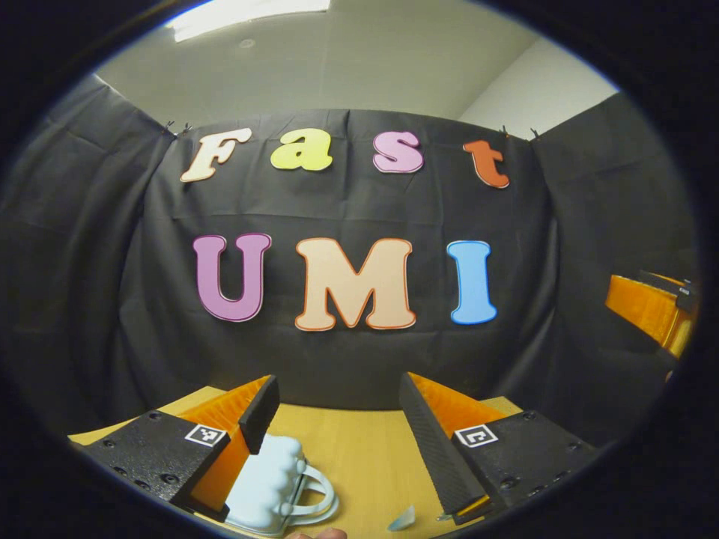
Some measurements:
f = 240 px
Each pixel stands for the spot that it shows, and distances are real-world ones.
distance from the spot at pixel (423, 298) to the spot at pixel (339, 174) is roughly five hundred thirty-eight millimetres
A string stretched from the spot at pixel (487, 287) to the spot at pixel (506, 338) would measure two hundred fourteen millimetres.
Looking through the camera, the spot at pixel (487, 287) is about six hundred ninety-two millimetres away.
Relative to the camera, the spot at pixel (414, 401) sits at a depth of one hundred eleven millimetres.
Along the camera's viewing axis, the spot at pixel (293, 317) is six hundred sixty-six millimetres out.
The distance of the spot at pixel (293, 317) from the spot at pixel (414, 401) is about six hundred three millimetres.
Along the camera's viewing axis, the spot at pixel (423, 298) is six hundred eighty millimetres out.
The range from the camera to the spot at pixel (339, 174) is seven hundred sixty-three millimetres.
